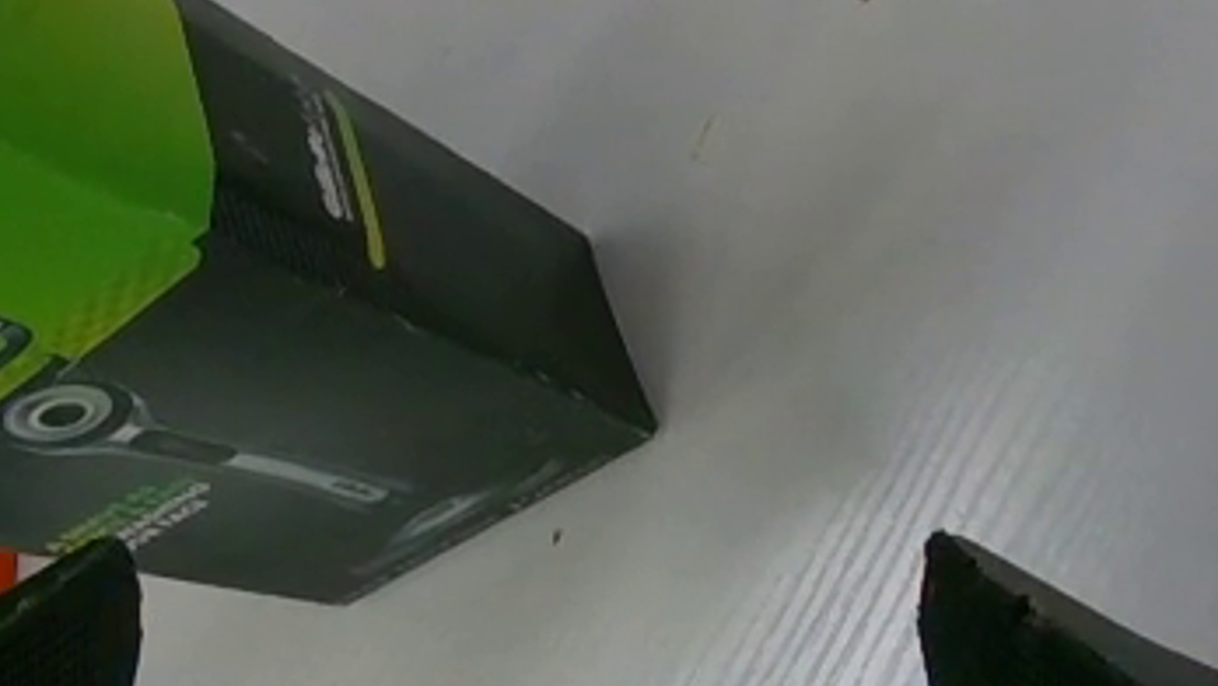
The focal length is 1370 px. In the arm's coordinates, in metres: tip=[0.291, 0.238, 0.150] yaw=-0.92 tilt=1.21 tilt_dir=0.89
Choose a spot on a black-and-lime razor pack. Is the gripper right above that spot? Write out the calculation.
Black-and-lime razor pack: pixel (267, 369)
Going straight down, the gripper lands at: (917, 661)
Gap right in the picture ≈ -0.075 m
Gap up in the picture ≈ 0.045 m
Picture right, in the arm's axes = (cos(yaw), sin(yaw)) = (cos(-0.92), sin(-0.92)) = (0.606, -0.796)
Picture up, in the arm's axes = (-sin(yaw), cos(yaw)) = (0.796, 0.606)
Move = gap right × picture right + gap up × picture up = -0.075 × (0.606, -0.796) + 0.045 × (0.796, 0.606) = (-0.010, 0.087) m
Target = tip + move = (0.291, 0.238) + (-0.010, 0.087) = (0.281, 0.325) m
Distance to move = √((-0.010)² + 0.087²) = 0.088 m
Lined up (within 0.02 m)? 0.088 ≥ 0.02, so no
